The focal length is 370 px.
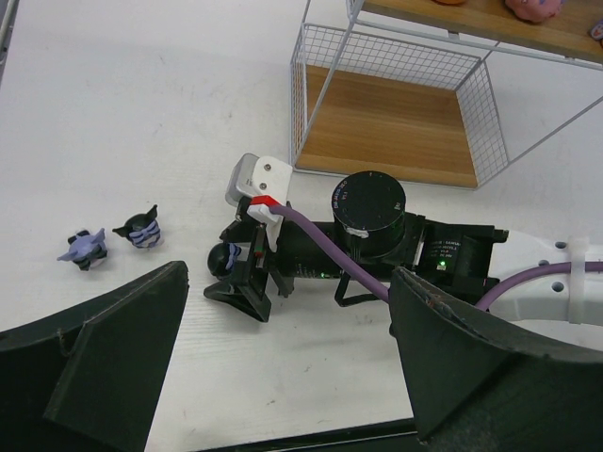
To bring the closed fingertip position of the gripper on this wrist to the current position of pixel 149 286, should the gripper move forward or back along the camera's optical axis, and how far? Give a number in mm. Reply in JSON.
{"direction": "back", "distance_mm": 35}

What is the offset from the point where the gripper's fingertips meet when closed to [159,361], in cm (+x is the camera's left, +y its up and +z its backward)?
(4.2, -2.6, 2.7)

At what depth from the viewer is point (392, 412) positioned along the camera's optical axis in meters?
0.430

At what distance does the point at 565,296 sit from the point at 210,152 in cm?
41.6

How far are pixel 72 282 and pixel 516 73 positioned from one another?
82.7 centimetres

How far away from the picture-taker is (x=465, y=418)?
0.262ft

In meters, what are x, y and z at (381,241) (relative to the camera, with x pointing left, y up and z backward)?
(-0.062, -0.009, -0.282)

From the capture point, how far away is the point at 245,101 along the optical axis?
538 millimetres

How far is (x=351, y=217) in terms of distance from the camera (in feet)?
0.907

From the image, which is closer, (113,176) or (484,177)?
(113,176)

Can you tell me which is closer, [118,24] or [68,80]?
[68,80]

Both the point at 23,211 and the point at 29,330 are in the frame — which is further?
the point at 23,211

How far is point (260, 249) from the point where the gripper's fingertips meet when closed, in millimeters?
182

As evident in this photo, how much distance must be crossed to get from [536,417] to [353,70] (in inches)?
24.15

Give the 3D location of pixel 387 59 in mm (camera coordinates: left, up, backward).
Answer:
(-148, 287, -619)

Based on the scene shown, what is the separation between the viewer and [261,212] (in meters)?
0.288

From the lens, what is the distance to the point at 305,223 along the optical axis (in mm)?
284

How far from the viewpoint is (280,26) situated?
0.607 meters

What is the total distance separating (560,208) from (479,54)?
1.084 ft

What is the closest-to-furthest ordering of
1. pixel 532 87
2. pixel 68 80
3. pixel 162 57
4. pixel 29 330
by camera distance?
pixel 29 330 → pixel 68 80 → pixel 162 57 → pixel 532 87

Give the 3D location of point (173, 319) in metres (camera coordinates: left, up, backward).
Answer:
(0.046, -0.033, -0.135)

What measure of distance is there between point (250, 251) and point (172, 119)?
26.7cm

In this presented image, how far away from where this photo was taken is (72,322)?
0.085m

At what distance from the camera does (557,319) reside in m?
0.287

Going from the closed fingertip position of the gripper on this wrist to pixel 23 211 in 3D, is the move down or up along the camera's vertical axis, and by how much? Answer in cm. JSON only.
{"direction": "up", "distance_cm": 3.8}

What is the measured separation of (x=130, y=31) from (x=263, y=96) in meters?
0.212

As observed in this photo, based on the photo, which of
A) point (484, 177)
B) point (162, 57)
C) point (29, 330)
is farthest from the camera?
point (484, 177)
